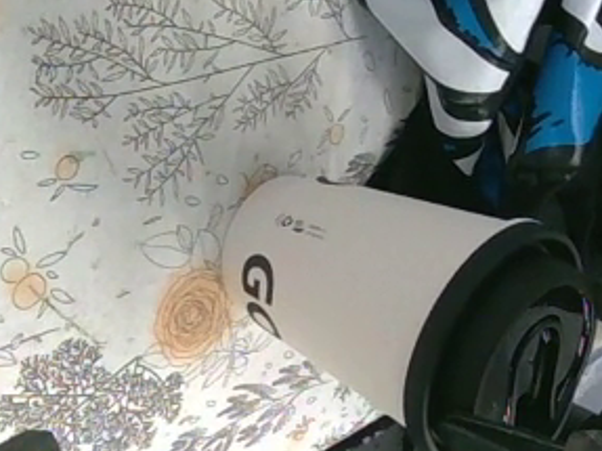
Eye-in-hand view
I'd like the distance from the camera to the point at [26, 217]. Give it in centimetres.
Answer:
28.8
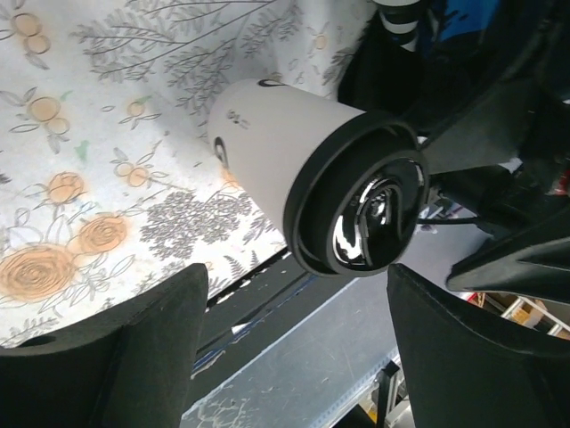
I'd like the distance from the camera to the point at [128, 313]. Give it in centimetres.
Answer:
9.5
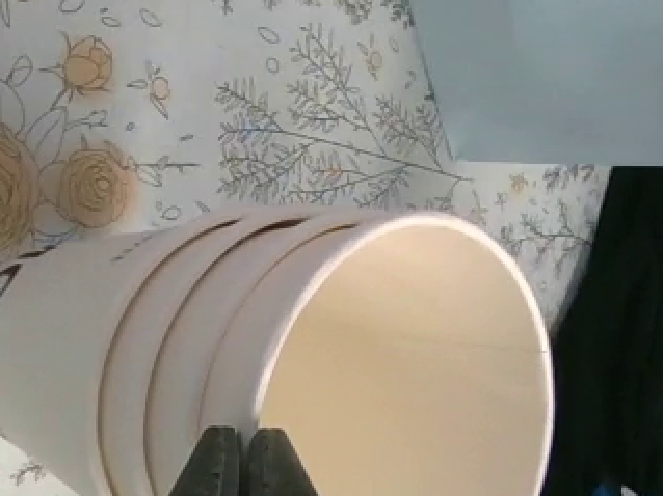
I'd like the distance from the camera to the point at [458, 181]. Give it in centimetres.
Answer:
45.2
